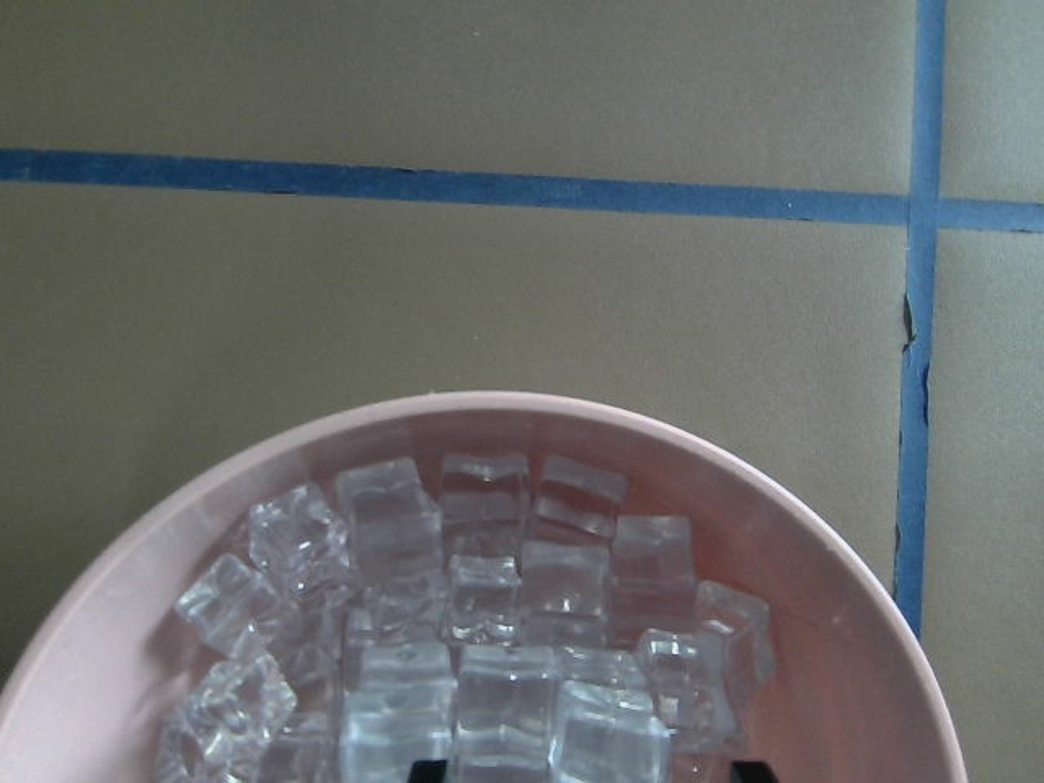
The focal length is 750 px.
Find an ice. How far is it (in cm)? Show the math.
Pixel: (483, 583)
Opposite edges: (480, 643), (483, 559)
Apparent span = sqrt((483 - 480)**2 + (643 - 559)**2) = 84 px
Real span ~ 2.1 cm
Distance from the camera = focal length * real span / apparent span = 750 * 2.1 / 84 = 18.8 cm
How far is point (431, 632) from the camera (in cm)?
19.3
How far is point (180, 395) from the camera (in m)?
0.237
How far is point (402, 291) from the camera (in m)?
0.242
